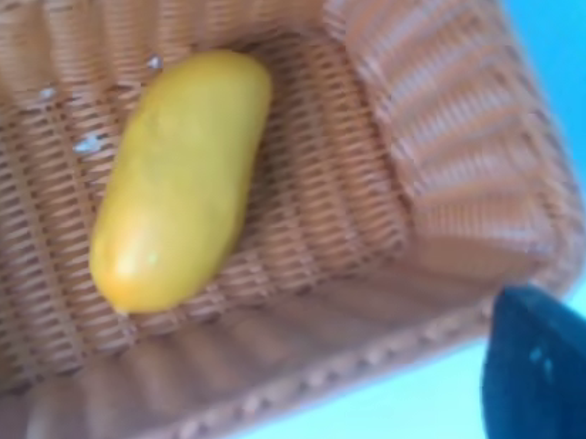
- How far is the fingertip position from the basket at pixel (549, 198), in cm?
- 25.3 cm
